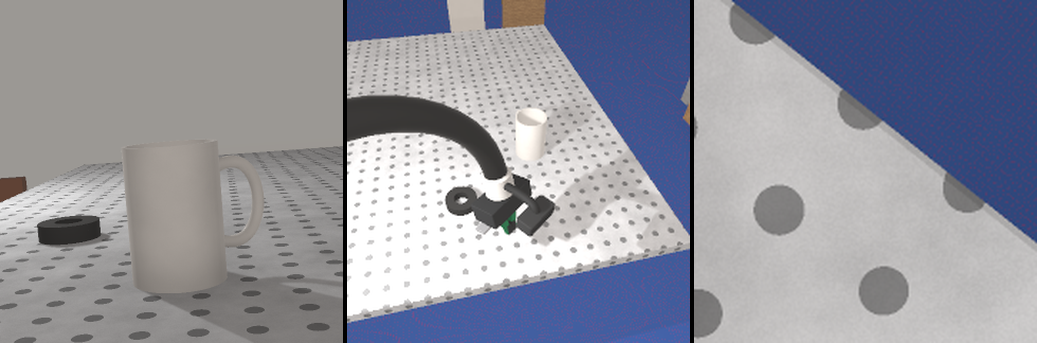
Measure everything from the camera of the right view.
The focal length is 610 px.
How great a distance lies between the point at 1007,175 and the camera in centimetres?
89.3

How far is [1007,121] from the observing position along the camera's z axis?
885 millimetres

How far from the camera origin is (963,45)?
86.5cm

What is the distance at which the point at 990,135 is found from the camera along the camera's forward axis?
2.900 ft

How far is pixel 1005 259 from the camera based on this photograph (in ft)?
0.562

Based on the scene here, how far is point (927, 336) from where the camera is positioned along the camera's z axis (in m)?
0.172

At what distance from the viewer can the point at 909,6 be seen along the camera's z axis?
0.851 meters

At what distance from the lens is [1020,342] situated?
6.87 inches

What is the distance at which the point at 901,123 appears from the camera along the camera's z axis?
34.20 inches
